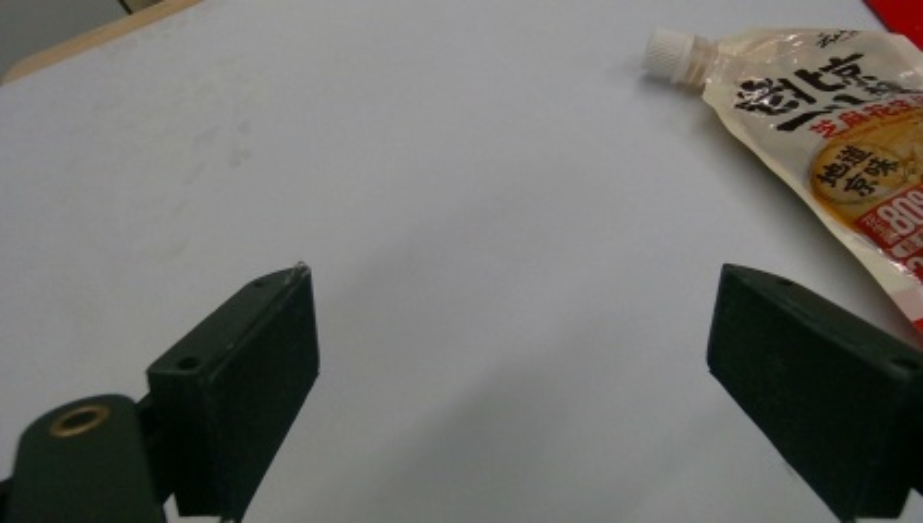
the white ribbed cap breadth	1.7 cm.
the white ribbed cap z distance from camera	19.9 cm.
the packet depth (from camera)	18.6 cm.
